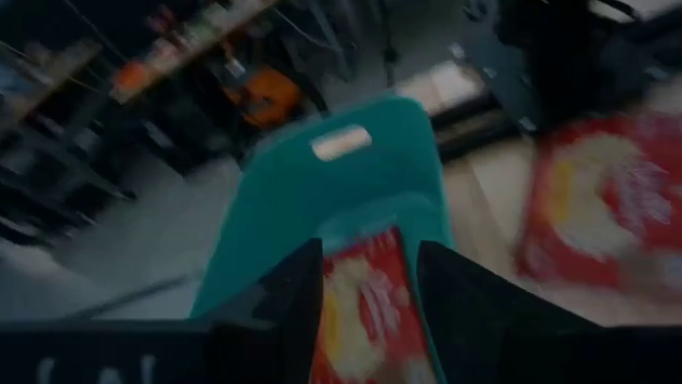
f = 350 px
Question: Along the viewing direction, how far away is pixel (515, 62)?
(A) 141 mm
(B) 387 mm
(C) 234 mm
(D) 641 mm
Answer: B

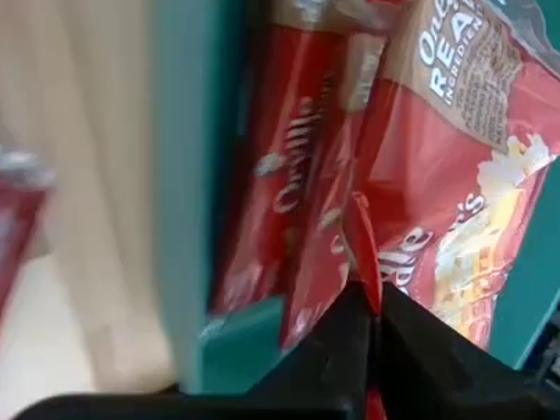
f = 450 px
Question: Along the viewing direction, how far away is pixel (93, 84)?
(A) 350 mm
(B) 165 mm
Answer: B

